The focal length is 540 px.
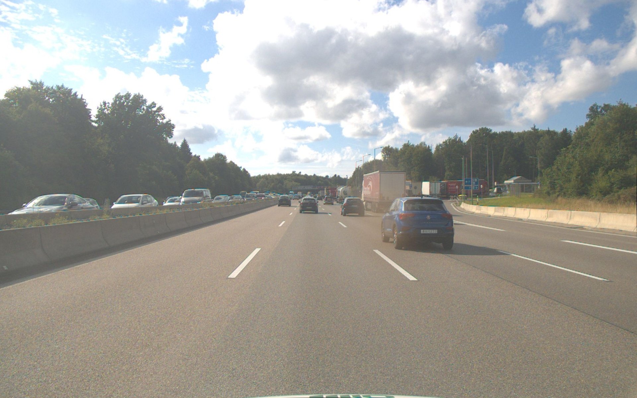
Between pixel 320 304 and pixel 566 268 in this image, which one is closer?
pixel 320 304

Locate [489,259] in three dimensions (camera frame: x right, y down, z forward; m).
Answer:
(4.17, 1.54, 13.49)

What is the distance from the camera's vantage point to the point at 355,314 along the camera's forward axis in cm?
709

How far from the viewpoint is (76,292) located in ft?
28.0

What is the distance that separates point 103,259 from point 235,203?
111ft

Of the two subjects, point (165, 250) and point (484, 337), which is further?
point (165, 250)

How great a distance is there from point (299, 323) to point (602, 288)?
5.78 metres

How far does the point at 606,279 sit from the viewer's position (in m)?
10.4

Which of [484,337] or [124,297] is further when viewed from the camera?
[124,297]

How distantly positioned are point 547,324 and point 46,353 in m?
5.60

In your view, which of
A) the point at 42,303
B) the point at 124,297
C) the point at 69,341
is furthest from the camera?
the point at 124,297

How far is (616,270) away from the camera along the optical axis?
38.1 feet

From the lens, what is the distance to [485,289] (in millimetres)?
9049

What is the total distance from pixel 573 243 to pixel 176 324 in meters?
15.6

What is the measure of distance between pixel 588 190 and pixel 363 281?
6843 cm

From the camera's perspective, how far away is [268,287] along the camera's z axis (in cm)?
910

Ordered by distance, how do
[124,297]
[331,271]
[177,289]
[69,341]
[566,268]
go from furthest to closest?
[566,268] > [331,271] > [177,289] > [124,297] > [69,341]

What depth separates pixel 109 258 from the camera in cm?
1335

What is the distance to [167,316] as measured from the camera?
6923mm

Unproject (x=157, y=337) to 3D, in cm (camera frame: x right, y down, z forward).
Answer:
(-183, 148, 587)

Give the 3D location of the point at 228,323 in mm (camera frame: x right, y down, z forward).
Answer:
(-1160, 1476, 6500)

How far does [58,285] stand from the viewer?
30.1ft

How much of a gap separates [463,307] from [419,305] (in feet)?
2.03
